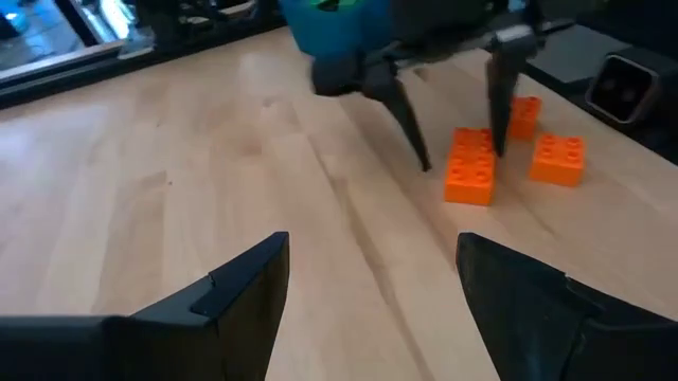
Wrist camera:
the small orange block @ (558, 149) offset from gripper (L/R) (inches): 5.7 right
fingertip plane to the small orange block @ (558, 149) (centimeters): 14.6
